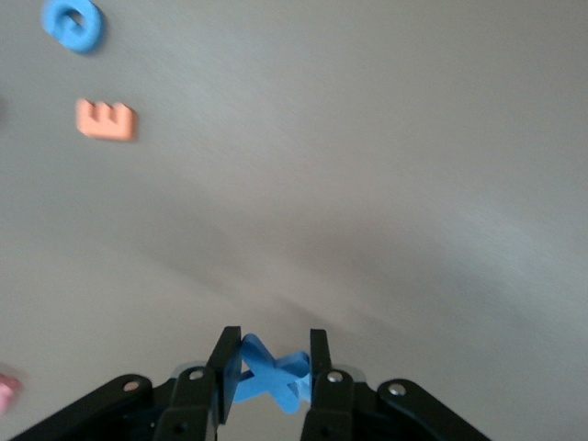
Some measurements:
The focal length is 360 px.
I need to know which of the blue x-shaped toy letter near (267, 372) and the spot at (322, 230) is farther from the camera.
spot at (322, 230)

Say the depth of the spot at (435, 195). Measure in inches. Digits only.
8.8

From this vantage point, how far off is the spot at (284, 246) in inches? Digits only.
9.2

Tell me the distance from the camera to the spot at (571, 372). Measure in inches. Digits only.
9.4

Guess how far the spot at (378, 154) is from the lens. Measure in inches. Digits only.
8.7

